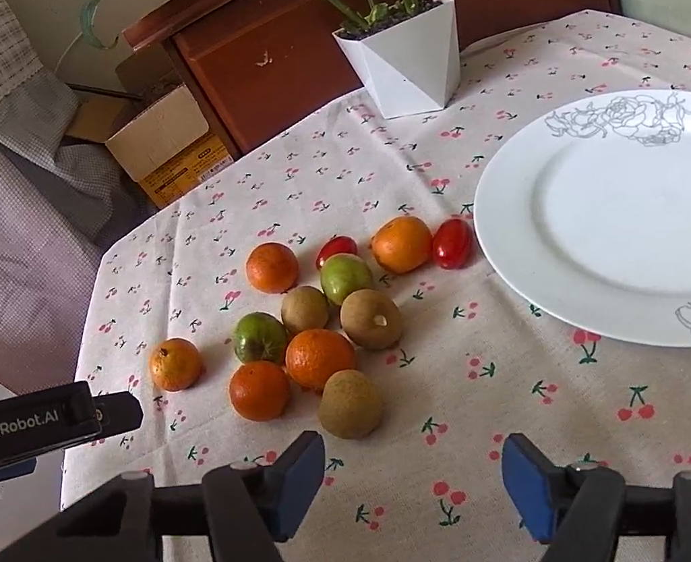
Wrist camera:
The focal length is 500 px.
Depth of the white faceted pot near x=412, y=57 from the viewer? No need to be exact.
0.37m

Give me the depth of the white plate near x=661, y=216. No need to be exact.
0.22m

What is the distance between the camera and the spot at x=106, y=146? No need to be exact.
0.59m

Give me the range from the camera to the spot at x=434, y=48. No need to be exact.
0.37m

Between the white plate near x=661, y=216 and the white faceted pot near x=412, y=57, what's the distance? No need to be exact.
0.23m

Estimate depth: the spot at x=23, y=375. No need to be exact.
0.55m

